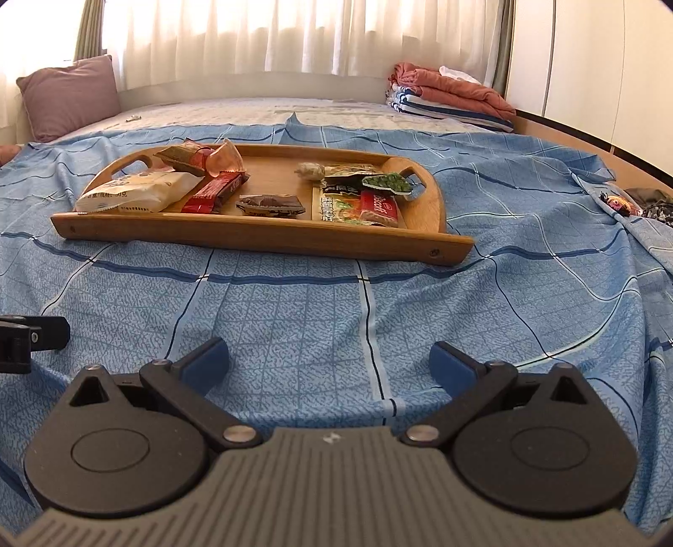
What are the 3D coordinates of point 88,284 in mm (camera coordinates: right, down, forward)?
(-175, 11, 174)

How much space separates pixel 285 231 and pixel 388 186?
0.128 meters

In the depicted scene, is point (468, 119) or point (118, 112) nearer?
point (468, 119)

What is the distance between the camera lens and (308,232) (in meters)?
0.218

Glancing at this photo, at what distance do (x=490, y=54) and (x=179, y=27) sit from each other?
1.714 metres

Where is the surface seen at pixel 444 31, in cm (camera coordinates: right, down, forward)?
(60.5, -129.1, 126.9)

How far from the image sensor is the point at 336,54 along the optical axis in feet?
4.289

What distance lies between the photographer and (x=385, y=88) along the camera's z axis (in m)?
1.480

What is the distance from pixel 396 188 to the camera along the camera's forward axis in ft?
0.973

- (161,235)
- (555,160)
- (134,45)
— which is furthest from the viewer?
(134,45)

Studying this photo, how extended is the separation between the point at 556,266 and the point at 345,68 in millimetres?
1508

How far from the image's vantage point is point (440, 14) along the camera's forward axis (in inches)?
47.34

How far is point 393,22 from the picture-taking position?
1.252m

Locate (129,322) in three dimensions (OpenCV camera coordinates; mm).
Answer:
(-118, 31, 153)

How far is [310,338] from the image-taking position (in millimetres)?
162

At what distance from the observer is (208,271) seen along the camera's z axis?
0.660ft

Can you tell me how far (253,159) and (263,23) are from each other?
4.501ft

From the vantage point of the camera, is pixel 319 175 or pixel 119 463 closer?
pixel 119 463

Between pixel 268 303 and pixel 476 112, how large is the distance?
1362mm

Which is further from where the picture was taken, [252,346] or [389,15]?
[389,15]

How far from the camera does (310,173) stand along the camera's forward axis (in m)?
0.323

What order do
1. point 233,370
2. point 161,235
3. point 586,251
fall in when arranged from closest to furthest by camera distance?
point 233,370 < point 161,235 < point 586,251

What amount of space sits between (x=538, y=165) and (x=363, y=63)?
3.965 feet
